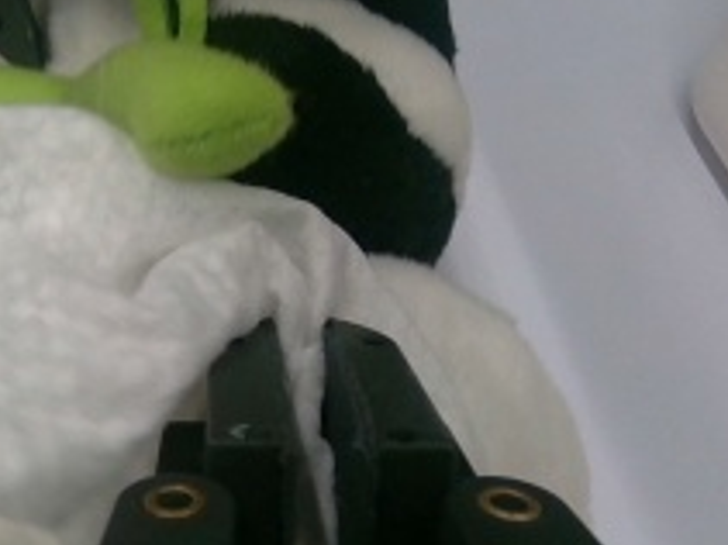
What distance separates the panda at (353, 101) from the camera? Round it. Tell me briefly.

15 centimetres, roughly.

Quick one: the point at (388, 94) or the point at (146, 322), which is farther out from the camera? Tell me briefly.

The point at (388, 94) is deeper.

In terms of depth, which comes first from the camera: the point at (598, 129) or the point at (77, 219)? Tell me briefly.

The point at (77, 219) is closer.

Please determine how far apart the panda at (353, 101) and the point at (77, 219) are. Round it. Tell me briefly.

Roughly 6 centimetres.

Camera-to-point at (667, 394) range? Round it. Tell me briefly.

It's roughly 25 centimetres from the lens.

